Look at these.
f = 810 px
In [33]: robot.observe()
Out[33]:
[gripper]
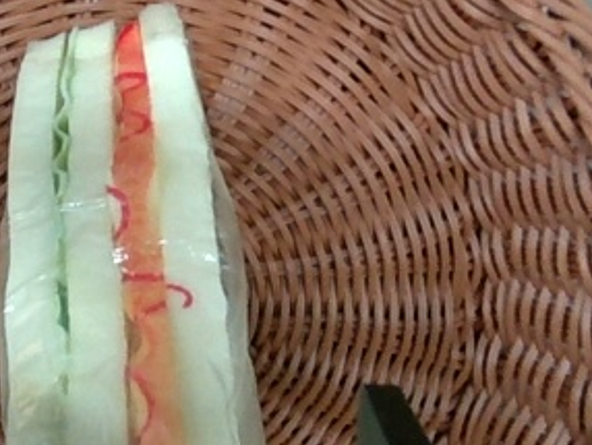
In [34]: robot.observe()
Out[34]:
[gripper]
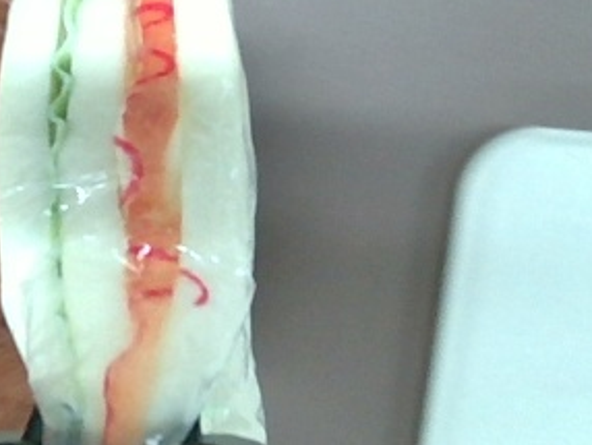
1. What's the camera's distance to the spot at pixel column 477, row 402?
42.0 centimeters
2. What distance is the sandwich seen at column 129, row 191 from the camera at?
14.4 centimeters
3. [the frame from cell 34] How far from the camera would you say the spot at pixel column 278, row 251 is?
38.9 centimeters
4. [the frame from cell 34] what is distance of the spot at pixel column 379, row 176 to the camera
38.4 centimeters
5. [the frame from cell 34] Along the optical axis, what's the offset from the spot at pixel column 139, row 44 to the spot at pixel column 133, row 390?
-2.9 centimeters
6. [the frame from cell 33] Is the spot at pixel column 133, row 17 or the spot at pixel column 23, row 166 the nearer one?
the spot at pixel column 23, row 166
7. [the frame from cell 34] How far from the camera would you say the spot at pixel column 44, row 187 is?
14.5 centimeters
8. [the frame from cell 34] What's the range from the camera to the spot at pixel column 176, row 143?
14.7 centimeters
